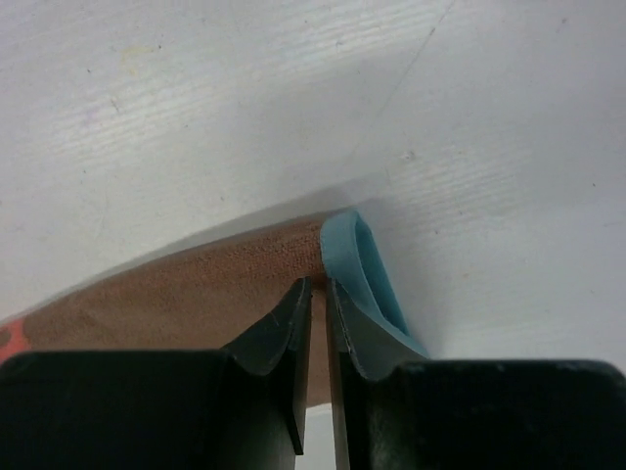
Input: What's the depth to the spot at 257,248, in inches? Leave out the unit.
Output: 7.0
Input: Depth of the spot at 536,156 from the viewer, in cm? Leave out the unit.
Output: 16.5
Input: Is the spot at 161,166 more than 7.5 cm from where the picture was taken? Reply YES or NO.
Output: YES.
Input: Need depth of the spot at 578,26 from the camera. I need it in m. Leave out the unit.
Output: 0.145
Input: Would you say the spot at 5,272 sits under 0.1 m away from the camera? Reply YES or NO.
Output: NO.
